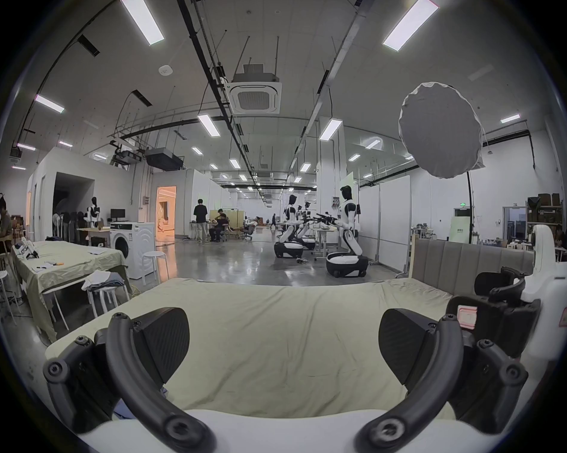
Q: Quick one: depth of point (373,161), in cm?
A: The z-distance from the camera to point (373,161) is 833.9 cm.
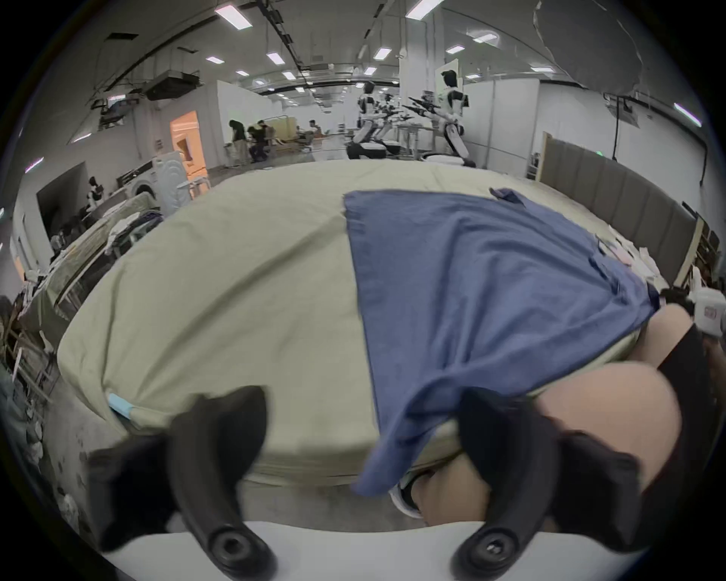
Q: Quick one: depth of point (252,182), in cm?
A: The z-distance from the camera to point (252,182) is 71.7 cm.
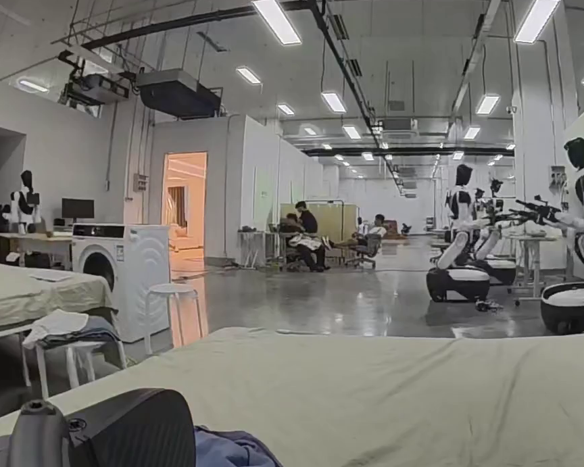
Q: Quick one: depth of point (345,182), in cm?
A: The z-distance from the camera to point (345,182) is 871.0 cm.
